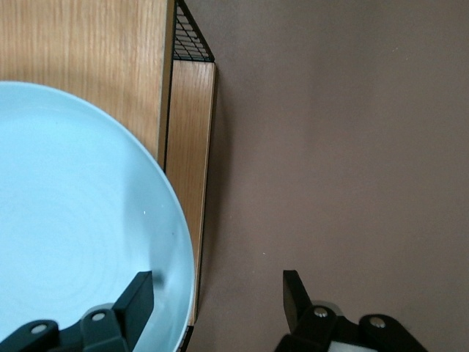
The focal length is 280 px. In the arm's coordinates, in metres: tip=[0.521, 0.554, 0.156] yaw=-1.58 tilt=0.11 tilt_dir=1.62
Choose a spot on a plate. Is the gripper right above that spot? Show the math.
Plate: at (72, 219)
Where the gripper would land: (241, 212)
Offset right in the picture: about -0.076 m
Offset up in the picture: about 0.038 m (as if seen from straight overhead; perspective puts the point's pixel below the landing spot)
Picture right, in the arm's axes = (cos(yaw), sin(yaw)) = (cos(-1.58), sin(-1.58)) = (-0.009, -1.000)
Picture up, in the arm's axes = (-sin(yaw), cos(yaw)) = (1.000, -0.009)
Move = offset right * picture right + offset up * picture up = -0.076 * (-0.009, -1.000) + 0.038 * (1.000, -0.009) = (0.039, 0.076) m
Goal = tip + move = (0.521, 0.554) + (0.039, 0.076) = (0.560, 0.630) m
Length of the move = sqrt(0.039^2 + 0.076^2) = 0.085 m
Lined up (within 0.02 m)? 0.085 >= 0.02, so no
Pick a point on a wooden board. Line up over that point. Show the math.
Wooden board: at (80, 59)
Where the gripper would land: (241, 212)
Offset right in the picture: about -0.067 m
Offset up in the picture: about 0.122 m
Picture right, in the arm's axes = (cos(yaw), sin(yaw)) = (cos(-1.58), sin(-1.58)) = (-0.009, -1.000)
Picture up, in the arm's axes = (-sin(yaw), cos(yaw)) = (1.000, -0.009)
Move = offset right * picture right + offset up * picture up = -0.067 * (-0.009, -1.000) + 0.122 * (1.000, -0.009) = (0.123, 0.066) m
Goal = tip + move = (0.521, 0.554) + (0.123, 0.066) = (0.644, 0.620) m
Length of the move = sqrt(0.123^2 + 0.066^2) = 0.140 m
Lined up before moving (within 0.02 m)? 0.140 >= 0.02, so no
